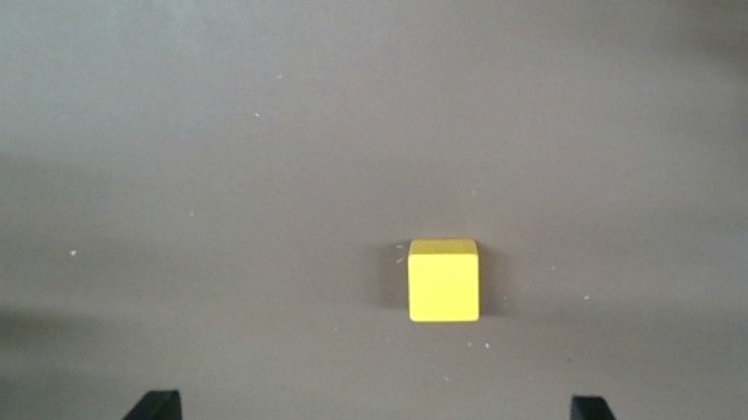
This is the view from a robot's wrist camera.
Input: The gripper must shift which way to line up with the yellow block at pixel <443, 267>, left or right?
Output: Right
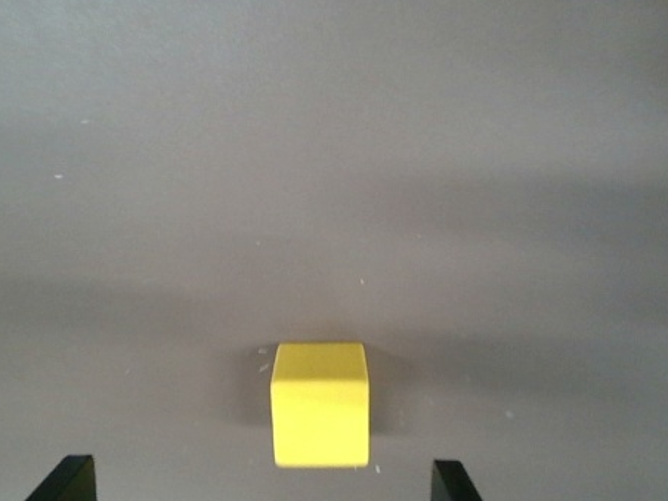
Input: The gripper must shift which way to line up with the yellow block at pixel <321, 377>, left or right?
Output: Right
